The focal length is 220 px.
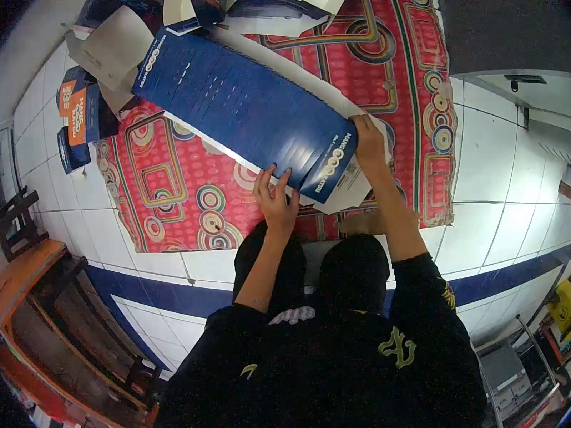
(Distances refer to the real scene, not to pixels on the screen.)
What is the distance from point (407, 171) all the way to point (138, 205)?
2.748ft

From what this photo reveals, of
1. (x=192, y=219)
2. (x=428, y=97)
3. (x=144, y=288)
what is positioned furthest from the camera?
(x=144, y=288)

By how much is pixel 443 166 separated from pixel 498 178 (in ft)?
0.939

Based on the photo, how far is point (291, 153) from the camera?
0.406m

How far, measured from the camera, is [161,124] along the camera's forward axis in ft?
1.681

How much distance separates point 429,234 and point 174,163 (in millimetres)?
816

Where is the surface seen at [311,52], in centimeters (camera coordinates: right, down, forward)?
(5.6, -37.8, 41.2)

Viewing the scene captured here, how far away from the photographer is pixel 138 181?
0.592 meters

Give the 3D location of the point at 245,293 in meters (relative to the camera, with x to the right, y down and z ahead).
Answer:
(-0.078, 0.150, 0.394)

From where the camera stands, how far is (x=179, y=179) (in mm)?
579

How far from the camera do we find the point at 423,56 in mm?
369

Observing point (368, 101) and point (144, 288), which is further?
point (144, 288)

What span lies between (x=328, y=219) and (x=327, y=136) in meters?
0.259

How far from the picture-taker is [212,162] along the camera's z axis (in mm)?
548

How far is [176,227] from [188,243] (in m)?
0.065

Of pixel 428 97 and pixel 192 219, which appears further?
pixel 192 219

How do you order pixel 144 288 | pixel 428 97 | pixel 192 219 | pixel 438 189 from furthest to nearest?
1. pixel 144 288
2. pixel 192 219
3. pixel 438 189
4. pixel 428 97

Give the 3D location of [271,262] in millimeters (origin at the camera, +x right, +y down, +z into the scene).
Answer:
(-28, 94, 419)

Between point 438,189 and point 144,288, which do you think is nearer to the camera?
point 438,189

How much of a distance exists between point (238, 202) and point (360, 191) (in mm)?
326

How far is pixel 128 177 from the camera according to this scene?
58.8 cm

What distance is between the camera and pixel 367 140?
369mm

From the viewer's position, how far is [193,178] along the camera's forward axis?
0.575 meters
